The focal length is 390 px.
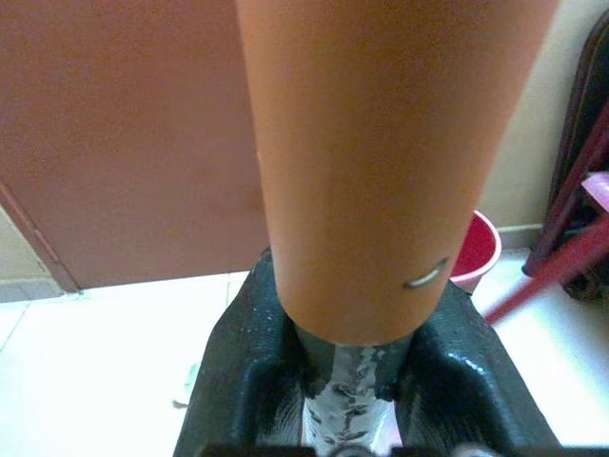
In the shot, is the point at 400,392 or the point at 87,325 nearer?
the point at 400,392

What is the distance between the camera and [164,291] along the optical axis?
99.7cm

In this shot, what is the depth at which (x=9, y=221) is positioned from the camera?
855mm

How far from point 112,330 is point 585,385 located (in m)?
1.048

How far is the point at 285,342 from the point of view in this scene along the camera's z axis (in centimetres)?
6.1

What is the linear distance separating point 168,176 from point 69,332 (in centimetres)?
46.7

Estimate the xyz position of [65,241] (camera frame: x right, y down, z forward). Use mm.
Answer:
(-571, 27, 899)

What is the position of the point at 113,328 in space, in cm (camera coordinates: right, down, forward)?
(-47.0, 23.9, 92.5)

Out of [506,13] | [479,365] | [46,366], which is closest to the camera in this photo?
[506,13]

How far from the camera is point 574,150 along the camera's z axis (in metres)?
0.826

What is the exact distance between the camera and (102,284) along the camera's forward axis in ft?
3.293

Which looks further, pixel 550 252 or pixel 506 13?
pixel 550 252

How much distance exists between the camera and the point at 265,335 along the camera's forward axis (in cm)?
6.1

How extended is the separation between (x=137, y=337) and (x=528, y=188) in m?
1.031

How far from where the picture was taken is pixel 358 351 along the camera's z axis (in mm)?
61

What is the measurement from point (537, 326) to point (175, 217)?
0.868m

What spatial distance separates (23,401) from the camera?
2.687ft

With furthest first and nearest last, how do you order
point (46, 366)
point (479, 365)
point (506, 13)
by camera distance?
point (46, 366) → point (479, 365) → point (506, 13)

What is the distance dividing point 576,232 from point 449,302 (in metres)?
1.006

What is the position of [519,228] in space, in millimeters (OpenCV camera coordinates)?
(569, -2, 1040)

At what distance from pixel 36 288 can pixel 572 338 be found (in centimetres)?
129.5

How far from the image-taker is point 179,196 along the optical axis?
2.811 ft

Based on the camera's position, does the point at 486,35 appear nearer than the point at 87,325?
Yes
